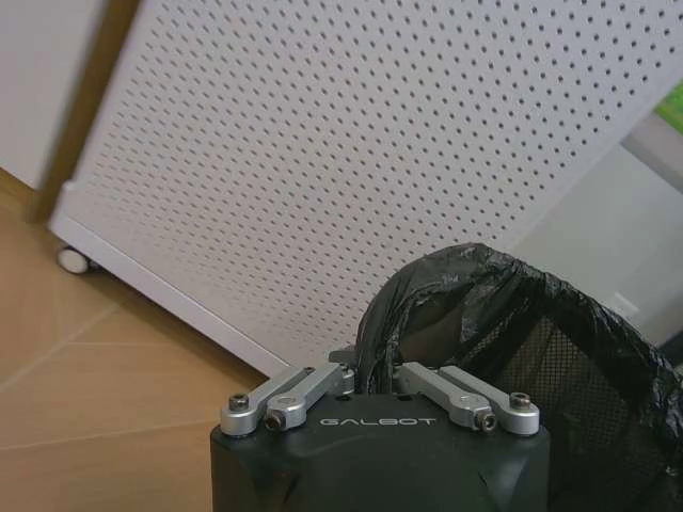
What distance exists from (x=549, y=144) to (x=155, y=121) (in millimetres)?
478

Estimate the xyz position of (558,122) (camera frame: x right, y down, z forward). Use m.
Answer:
(0.238, -0.154, 0.463)

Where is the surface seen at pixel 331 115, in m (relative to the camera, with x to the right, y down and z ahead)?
(-0.014, -0.173, 0.498)

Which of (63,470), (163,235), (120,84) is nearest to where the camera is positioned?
(63,470)

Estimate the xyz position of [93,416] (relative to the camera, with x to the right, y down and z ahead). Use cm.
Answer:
(-30.8, 19.1, 51.7)

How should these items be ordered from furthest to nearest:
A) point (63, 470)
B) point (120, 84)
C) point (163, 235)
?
point (163, 235), point (120, 84), point (63, 470)

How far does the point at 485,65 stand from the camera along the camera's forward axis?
1.487ft

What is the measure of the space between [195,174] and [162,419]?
1.093 feet

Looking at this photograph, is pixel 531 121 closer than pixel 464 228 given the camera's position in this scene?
Yes

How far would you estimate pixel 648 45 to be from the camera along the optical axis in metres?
0.425

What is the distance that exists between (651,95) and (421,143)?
244 mm

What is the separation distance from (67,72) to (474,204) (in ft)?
1.837

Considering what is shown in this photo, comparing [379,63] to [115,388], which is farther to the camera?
[115,388]

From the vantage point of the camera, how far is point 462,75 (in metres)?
0.463

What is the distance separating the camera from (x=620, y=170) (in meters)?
0.948

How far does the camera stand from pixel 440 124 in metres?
0.483

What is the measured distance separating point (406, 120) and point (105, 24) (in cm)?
40.6

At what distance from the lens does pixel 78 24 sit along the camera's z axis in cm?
53.2

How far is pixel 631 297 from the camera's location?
1049mm

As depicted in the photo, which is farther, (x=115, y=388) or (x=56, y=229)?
(x=56, y=229)

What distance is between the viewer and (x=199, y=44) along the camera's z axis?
1.614 feet

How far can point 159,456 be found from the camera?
52.8cm

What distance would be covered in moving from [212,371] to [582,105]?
24.67 inches
